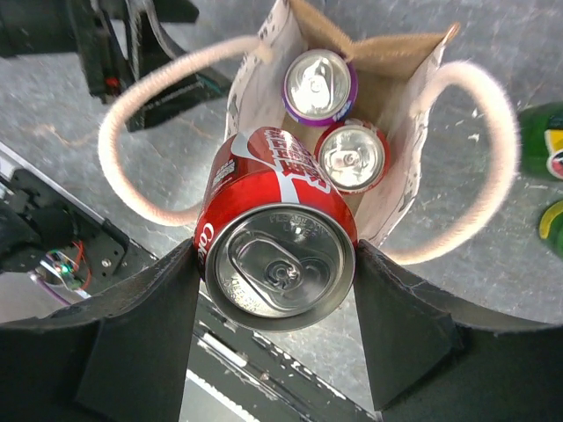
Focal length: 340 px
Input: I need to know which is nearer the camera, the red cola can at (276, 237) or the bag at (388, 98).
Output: Going with the red cola can.
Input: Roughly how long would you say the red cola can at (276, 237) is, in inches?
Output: Roughly 3.7 inches at its longest.
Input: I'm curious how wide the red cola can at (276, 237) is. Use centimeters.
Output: My estimate is 5.8 centimeters.
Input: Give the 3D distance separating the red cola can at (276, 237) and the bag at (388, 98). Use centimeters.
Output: That's roughly 29.3 centimeters.
